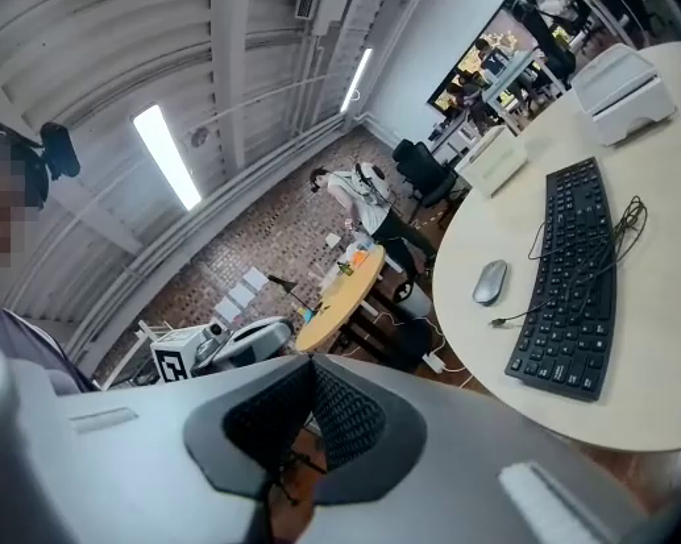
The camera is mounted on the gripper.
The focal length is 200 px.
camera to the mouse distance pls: Approx. 0.35 m.
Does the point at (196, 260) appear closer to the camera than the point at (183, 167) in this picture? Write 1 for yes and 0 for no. 0
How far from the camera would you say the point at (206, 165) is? Approx. 2.03 m.
